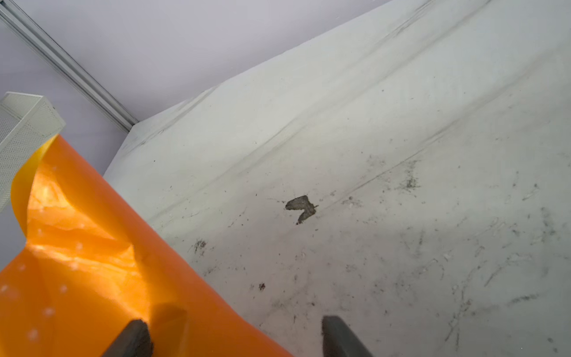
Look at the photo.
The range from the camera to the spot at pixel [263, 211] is 301mm.
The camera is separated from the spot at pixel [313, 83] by 379mm.
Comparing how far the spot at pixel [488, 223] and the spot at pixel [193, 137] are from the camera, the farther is the spot at pixel [193, 137].
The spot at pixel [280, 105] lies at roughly 390mm from the camera.
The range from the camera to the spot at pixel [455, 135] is 248mm.
